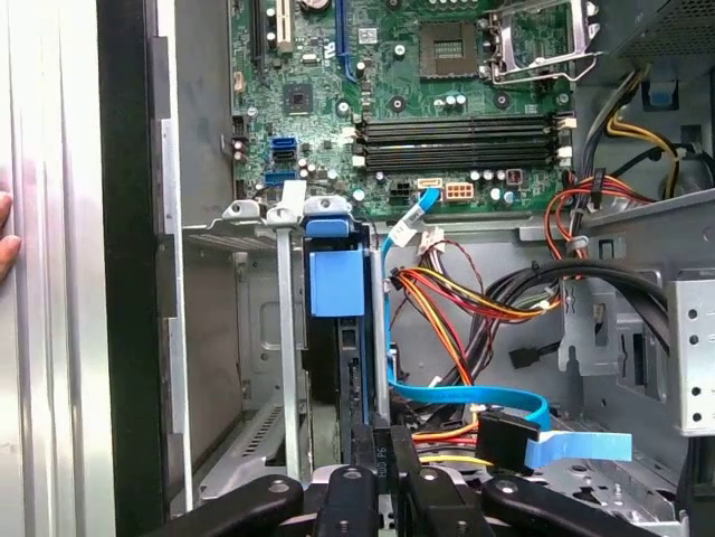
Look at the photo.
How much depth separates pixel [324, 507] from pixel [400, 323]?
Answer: My estimate is 0.236 m.
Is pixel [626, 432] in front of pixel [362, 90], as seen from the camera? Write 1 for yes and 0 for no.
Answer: 1
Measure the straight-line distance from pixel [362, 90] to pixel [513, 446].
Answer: About 0.270 m apart.
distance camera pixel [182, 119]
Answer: 0.241 m, roughly.
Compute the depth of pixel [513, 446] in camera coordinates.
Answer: Approximately 0.122 m.
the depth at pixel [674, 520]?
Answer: 0.177 m.
